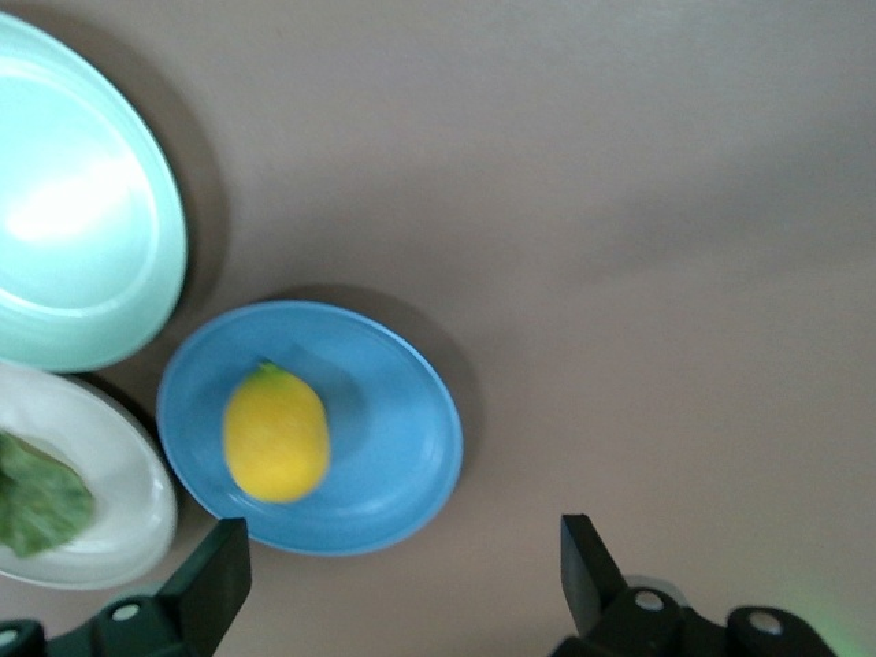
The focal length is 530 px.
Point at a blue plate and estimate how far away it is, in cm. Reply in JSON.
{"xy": [393, 420], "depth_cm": 35.1}
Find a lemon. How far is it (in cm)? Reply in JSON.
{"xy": [275, 431], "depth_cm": 30.0}
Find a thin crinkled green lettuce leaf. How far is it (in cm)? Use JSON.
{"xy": [47, 503], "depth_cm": 39.0}
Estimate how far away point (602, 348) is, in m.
0.34
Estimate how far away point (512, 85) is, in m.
0.28
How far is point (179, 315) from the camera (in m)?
0.34
